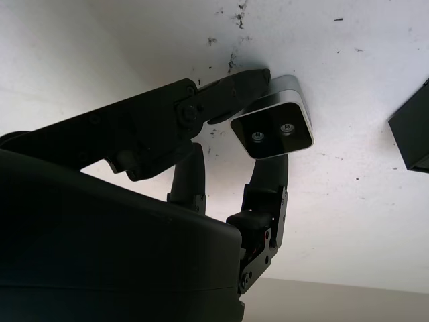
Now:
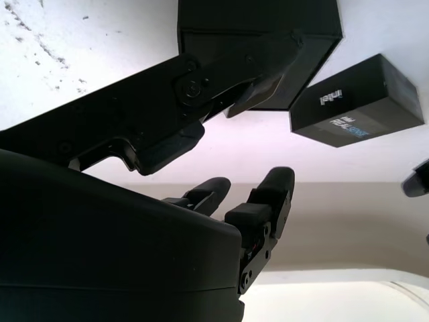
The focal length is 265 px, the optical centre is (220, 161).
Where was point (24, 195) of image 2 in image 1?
on the gripper
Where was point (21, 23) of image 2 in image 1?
[241, 11]
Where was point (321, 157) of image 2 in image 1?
[409, 254]
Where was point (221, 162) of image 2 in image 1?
[290, 244]
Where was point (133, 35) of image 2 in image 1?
[367, 52]
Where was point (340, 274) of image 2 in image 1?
out of view
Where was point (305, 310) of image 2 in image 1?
out of view
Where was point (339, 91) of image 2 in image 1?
out of view
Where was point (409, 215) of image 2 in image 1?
out of view
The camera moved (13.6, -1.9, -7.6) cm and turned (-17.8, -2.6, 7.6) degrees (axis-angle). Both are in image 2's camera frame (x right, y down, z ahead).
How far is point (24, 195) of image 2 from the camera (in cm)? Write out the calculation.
Match in image 1: it moves with the camera, so can't triangulate
Depth by eye ≈ 4.7 cm
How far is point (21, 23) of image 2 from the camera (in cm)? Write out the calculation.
Match in image 1: (241, 11)
Lens distortion: small
Corrected for the turn = (241, 11) rotated by (17.8, 2.6, -7.6) degrees = (229, -130)
Parallax in x = 229 - 21 = 208 px
Pixels from centre = 229 - 220 = 9 px
Depth = (focal length * move right - pixels from centre * move ahead) / parallax = (265 * 13.6 - 9 * (-7.6)) / 208 = (3604 - (-68.4)) / 208 = 3672.4 / 208 = 17.7 cm
